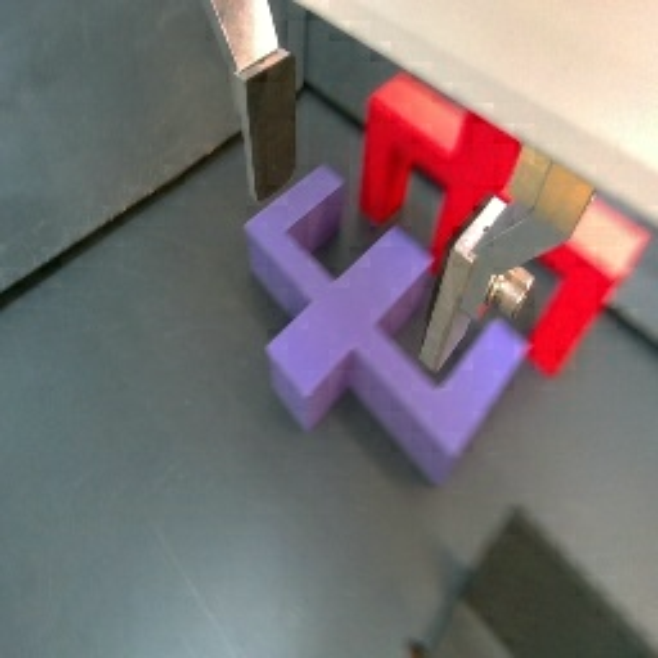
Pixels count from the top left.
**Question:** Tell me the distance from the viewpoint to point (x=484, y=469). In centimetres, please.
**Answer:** That's 21.2 centimetres.

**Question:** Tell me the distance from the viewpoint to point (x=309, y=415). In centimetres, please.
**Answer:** That's 20.9 centimetres.

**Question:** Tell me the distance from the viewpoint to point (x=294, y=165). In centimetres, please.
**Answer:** That's 17.5 centimetres.

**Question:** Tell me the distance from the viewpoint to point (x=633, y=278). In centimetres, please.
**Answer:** That's 25.0 centimetres.

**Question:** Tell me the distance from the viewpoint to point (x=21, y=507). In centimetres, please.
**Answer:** That's 19.7 centimetres.

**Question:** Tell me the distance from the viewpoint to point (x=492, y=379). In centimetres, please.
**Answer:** That's 20.1 centimetres.

